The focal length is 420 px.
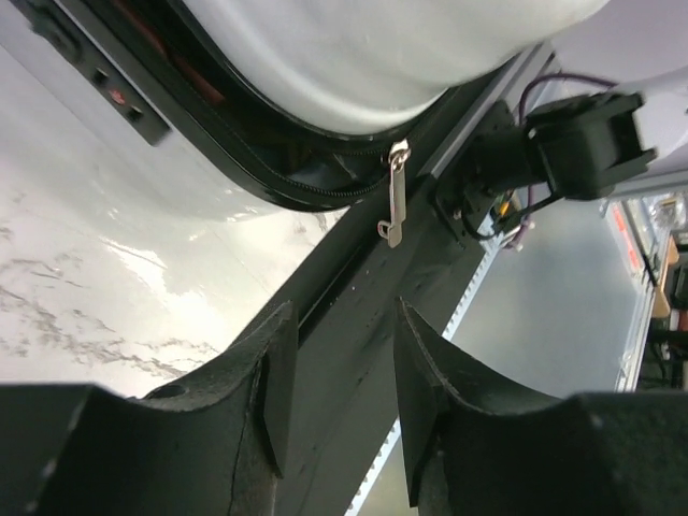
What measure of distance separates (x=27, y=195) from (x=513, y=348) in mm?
458

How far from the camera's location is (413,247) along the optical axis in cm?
38.2

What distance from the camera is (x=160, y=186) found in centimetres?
24.4

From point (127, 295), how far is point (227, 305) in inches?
2.31

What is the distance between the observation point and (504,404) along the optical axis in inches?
2.47

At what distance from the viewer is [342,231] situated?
0.337 metres

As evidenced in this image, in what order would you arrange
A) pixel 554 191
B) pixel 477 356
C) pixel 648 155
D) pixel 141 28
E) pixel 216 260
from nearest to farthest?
1. pixel 141 28
2. pixel 216 260
3. pixel 648 155
4. pixel 554 191
5. pixel 477 356

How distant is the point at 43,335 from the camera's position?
0.204m

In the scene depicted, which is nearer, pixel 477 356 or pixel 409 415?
pixel 409 415

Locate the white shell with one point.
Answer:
(376, 54)

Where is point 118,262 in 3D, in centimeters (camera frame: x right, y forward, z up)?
(-12.6, 22.8, -0.2)

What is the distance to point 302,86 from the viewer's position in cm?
13.4

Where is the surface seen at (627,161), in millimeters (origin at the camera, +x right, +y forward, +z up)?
(224, 336, 79)

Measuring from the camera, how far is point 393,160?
0.633ft

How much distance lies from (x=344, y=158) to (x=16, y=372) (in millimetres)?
184

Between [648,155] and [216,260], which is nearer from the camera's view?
[216,260]

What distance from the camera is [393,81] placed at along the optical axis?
5.33 inches

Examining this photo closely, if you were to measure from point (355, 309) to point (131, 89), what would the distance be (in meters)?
0.221
